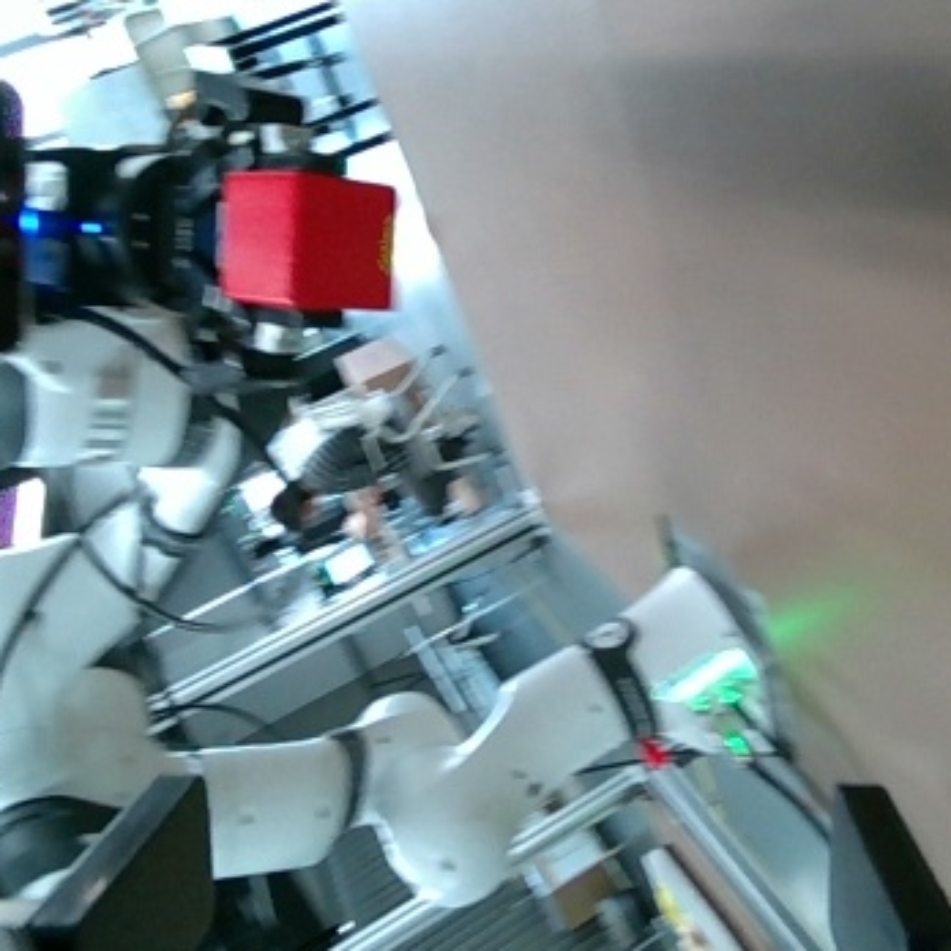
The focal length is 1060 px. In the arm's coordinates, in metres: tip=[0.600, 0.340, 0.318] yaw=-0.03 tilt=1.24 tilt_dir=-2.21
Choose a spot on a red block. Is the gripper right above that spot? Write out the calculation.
Red block: at (307, 239)
Spot straight below the gripper: right of the image
Gap right in the image ≈ -0.237 m
Gap up in the image ≈ -0.111 m
Image right, in the arm's axes = (cos(yaw), sin(yaw)) = (cos(-0.03), sin(-0.03)) = (1.000, -0.030)
Image up, in the arm's axes = (-sin(yaw), cos(yaw)) = (0.030, 1.000)
Move = gap right × image right + gap up × image up = -0.237 × (1.000, -0.030) + (-0.111) × (0.030, 1.000) = (-0.240, -0.104) m
Goal = tip + move = (0.600, 0.340) + (-0.240, -0.104) = (0.360, 0.236) m
Length of the move = √((-0.240)² + (-0.104)²) = 0.262 m
Lined up (within 0.02 m)? 0.262 ≥ 0.02, so no
